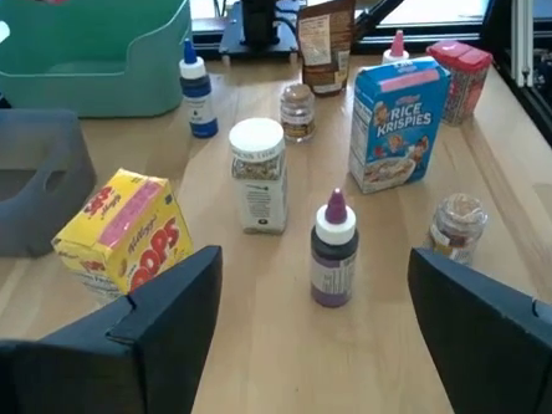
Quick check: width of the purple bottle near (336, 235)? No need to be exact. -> I'd estimate 0.03 meters.
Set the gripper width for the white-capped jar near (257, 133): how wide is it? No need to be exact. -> Approximately 0.04 meters.
